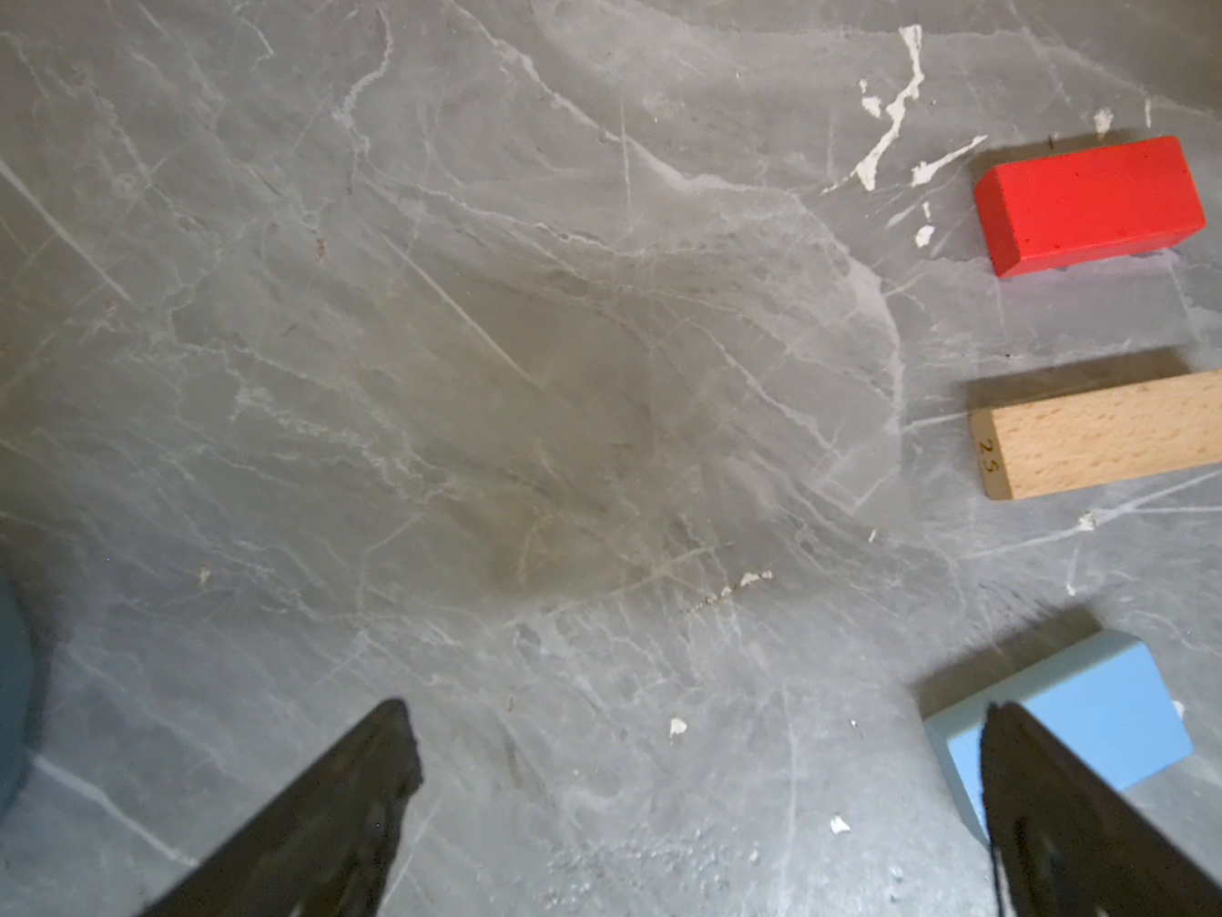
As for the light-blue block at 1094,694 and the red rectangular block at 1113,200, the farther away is the red rectangular block.
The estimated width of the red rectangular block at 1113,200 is 0.03 m.
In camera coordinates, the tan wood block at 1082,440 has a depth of 0.17 m.
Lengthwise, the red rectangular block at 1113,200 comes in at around 0.06 m.
